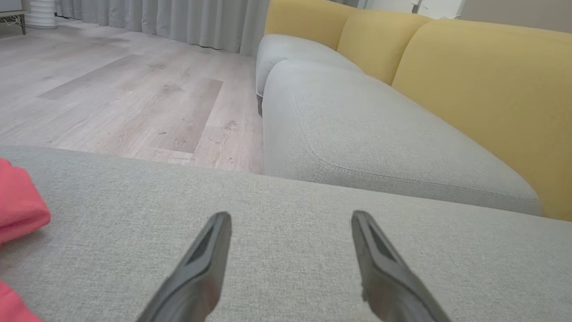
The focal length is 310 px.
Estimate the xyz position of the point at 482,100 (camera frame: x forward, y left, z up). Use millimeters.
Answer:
(960, -604, 185)

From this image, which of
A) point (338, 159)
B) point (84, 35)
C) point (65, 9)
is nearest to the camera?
point (338, 159)

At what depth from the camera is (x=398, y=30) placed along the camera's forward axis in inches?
64.96

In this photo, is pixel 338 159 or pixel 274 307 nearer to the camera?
pixel 274 307

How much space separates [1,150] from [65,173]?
105 millimetres

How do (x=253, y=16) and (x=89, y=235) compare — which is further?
(x=253, y=16)

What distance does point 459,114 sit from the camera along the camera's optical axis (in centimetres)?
104.5

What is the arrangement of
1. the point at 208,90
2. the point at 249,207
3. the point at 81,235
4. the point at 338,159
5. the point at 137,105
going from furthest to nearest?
the point at 208,90
the point at 137,105
the point at 338,159
the point at 249,207
the point at 81,235

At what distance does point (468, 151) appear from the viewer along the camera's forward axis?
28.41 inches

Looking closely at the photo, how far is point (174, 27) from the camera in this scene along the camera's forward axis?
332.7cm

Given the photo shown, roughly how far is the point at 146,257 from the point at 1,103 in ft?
4.834

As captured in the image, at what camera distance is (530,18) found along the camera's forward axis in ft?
4.017

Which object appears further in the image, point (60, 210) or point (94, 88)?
point (94, 88)

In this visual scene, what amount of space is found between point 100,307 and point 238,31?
11.742 ft

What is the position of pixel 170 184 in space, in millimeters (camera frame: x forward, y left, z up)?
(317, 118, -24)

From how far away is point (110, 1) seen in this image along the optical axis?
3203 millimetres

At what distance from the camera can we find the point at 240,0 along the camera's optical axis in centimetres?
331.0

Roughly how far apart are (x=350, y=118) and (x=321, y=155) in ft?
0.626

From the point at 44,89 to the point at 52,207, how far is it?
1550mm

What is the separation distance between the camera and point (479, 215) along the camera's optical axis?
400 mm

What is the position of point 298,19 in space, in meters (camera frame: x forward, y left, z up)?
(2.617, -0.105, 1.128)

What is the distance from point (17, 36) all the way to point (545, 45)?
2.965m

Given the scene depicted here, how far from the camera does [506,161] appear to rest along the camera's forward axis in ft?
2.678
